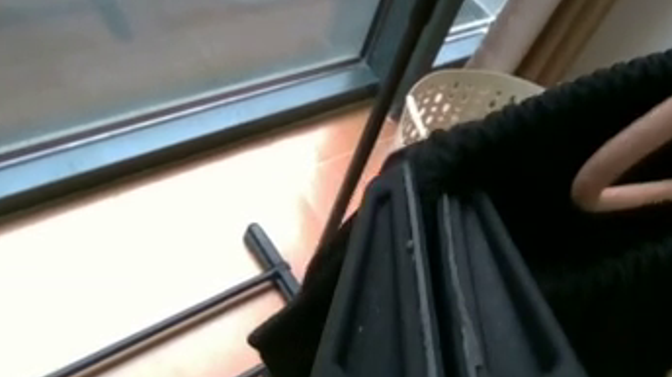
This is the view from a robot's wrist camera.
the surface at x=237, y=73 minus the surface at x=159, y=362 depth: 1.1ft
the surface at x=59, y=368–the surface at x=42, y=270 distance: 0.7ft
sensor-to-surface at x=313, y=184 distance: 5.0ft
depth at the surface at x=73, y=251: 4.1ft
real distance the surface at x=159, y=362 to the surface at x=237, y=73: 2.2ft
true distance the surface at x=313, y=184 to the surface at x=71, y=303: 1.9ft
the surface at x=42, y=270 observed depth: 3.9ft
distance from camera to the surface at x=59, y=368: 3.6ft
